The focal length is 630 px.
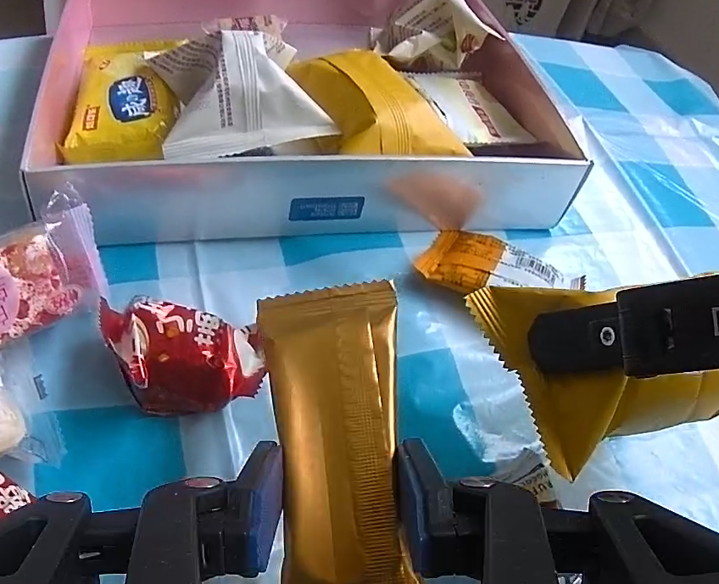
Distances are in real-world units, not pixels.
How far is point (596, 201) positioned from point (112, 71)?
0.270m

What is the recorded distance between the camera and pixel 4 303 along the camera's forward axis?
198 mm

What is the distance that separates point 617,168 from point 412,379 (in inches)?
8.46

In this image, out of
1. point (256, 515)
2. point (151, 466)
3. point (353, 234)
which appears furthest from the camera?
point (353, 234)

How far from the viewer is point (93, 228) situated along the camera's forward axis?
0.247 meters

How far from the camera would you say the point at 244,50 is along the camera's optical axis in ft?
0.857

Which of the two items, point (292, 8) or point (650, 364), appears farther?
point (292, 8)

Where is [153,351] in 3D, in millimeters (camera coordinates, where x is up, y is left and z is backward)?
(-20, 69, -206)

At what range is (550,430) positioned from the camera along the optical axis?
19.0cm

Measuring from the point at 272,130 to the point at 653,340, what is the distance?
0.198 metres

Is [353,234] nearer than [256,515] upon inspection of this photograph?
No

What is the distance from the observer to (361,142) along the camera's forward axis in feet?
0.876

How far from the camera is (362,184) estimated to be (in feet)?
0.852

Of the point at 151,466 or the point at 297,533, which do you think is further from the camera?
the point at 151,466

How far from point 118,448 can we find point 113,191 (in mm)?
99

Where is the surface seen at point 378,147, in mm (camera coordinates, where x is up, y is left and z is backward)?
(63, -8, -270)

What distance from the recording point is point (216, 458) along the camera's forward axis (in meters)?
0.213

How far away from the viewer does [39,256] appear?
205 millimetres

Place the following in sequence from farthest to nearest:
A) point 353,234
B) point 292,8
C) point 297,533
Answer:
1. point 292,8
2. point 353,234
3. point 297,533

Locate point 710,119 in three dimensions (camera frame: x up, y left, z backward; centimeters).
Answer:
(14.1, -28.6, -44.6)

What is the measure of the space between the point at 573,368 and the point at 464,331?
8.6cm

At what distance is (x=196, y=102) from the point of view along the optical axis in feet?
0.858

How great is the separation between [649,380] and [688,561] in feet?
0.338
